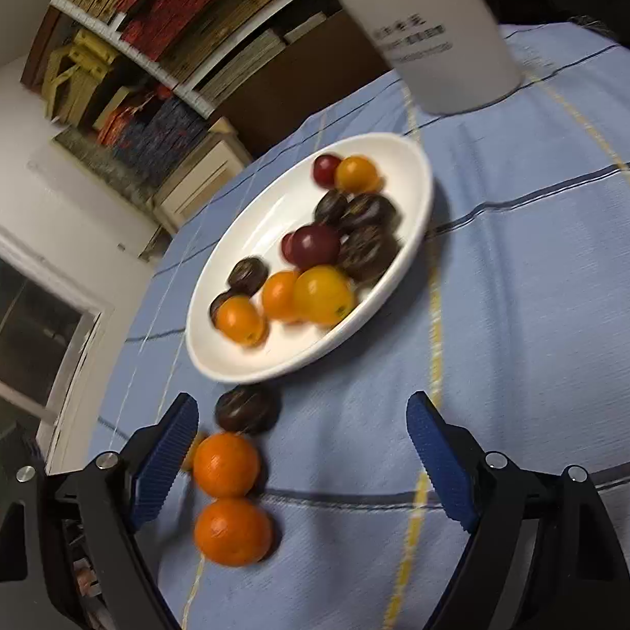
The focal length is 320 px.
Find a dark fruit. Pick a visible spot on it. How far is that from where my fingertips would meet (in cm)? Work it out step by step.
Where the fingertips would meet: pixel (306, 400), depth ≈ 12.9 cm
Dark fruit: pixel (247, 408), depth ≈ 18.9 cm
Forward = object depth − fingertip depth = 18.9 − 12.9 = 6.0 cm
Right of the fingertips ≈ -3.6 cm
Down from the fingertips ≈ 2.3 cm
Straight-line distance = √(forward² + right² + down²) = √(6.0² + (-3.6)² + 2.3²) = 7.4 cm
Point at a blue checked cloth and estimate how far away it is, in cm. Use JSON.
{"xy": [558, 271], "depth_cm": 12.3}
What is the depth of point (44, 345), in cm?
110.1
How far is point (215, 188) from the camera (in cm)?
127.6
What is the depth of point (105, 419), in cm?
45.9
